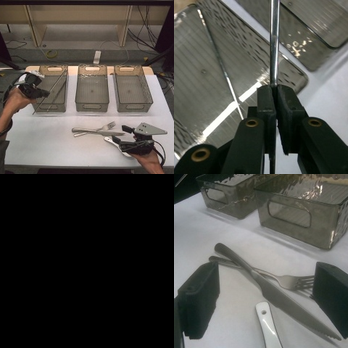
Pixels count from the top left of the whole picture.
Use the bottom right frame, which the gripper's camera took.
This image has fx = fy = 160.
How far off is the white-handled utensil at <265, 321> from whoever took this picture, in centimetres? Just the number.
17.5
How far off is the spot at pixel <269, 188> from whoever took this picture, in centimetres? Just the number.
30.9
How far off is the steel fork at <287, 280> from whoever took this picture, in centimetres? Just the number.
22.3
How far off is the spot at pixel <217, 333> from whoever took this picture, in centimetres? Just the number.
18.2
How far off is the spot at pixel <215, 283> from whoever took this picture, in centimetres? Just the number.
8.8
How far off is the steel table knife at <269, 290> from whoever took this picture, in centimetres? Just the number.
21.4
